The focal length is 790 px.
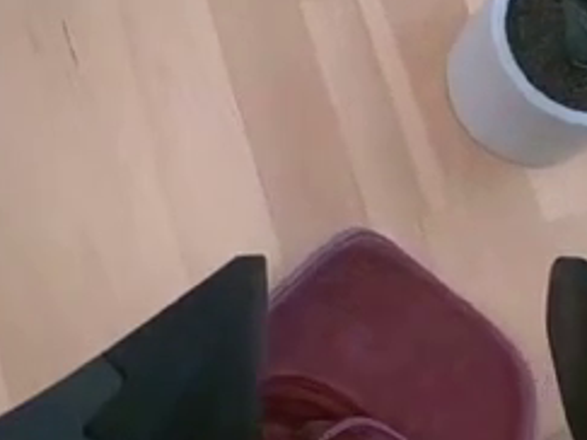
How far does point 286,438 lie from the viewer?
363mm

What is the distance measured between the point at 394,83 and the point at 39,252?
20.2cm

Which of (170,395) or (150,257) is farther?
(150,257)

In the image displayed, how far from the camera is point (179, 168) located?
1.315 ft

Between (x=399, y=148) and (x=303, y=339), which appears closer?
(x=303, y=339)

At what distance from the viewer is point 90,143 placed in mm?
398

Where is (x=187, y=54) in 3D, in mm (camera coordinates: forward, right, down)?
(412, -56, -88)

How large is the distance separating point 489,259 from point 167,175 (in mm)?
172

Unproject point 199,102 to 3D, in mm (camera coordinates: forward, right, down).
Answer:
(408, -49, -61)

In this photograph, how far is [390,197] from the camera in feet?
1.35

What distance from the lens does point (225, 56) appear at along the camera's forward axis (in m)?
0.41

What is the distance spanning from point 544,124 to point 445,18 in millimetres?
102

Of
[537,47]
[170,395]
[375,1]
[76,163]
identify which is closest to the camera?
[170,395]

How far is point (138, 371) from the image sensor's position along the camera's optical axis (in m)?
0.07

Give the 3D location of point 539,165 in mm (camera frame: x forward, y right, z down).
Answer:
(420, 134, -30)

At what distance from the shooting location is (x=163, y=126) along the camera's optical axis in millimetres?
404

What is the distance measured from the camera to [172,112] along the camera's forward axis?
1.330 ft

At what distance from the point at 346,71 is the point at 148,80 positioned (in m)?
0.10

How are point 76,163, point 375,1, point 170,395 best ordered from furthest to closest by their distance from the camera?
point 375,1, point 76,163, point 170,395

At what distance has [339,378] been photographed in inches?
14.90

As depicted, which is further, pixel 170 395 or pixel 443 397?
pixel 443 397

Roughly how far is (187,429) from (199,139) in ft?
1.12

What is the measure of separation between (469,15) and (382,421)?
0.744 ft
